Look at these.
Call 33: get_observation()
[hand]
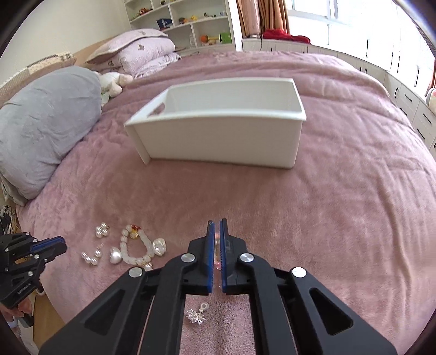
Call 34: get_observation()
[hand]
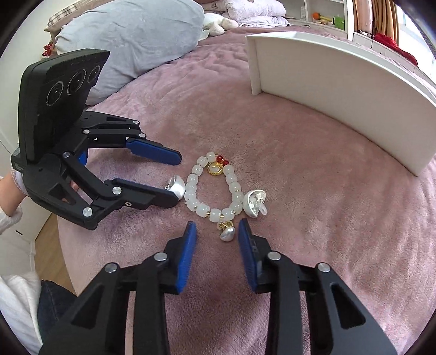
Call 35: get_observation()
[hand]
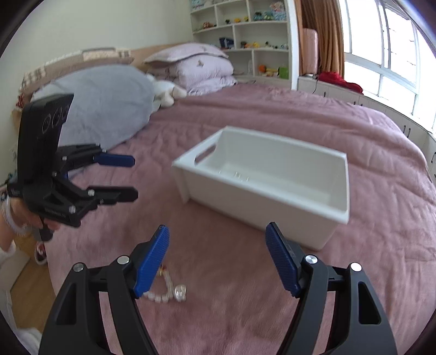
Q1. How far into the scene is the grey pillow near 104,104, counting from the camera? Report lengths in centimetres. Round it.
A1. about 46 cm

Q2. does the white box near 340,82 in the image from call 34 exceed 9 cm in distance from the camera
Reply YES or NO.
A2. YES

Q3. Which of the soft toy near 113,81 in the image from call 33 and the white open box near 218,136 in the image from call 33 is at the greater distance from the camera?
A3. the soft toy

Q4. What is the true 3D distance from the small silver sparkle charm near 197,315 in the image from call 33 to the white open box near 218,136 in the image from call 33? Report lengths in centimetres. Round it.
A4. about 23 cm

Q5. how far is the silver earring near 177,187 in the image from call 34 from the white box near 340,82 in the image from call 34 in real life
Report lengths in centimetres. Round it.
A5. about 21 cm

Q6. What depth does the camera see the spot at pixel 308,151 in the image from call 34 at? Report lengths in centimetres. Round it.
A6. about 15 cm

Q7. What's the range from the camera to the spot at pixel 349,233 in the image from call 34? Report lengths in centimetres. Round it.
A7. about 10 cm

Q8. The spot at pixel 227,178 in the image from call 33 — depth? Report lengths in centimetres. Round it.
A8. about 25 cm

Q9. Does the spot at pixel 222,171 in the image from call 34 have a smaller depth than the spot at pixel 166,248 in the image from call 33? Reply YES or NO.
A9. YES

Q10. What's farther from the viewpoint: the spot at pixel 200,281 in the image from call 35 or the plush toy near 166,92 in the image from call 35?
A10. the plush toy near 166,92 in the image from call 35

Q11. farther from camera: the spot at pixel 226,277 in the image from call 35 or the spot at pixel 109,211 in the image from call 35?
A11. the spot at pixel 109,211 in the image from call 35

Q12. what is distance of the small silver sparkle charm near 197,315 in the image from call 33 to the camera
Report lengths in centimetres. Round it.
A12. about 13 cm

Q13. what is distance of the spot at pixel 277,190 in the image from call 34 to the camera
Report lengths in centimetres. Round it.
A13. about 13 cm

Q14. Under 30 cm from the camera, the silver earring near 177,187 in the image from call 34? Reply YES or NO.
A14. YES

